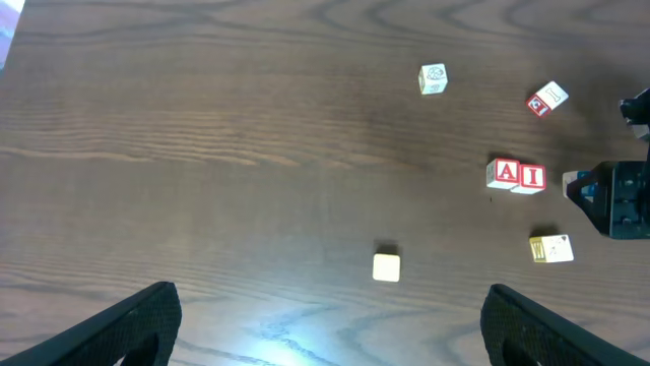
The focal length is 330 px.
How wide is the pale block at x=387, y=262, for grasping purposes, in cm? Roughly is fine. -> Approximately 3 centimetres.
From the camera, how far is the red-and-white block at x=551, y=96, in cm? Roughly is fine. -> The depth is 42 centimetres.
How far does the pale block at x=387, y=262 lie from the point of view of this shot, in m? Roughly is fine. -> That's 0.39 metres.
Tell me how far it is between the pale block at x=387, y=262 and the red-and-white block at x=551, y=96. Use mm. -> Straight line: 304 millimetres.
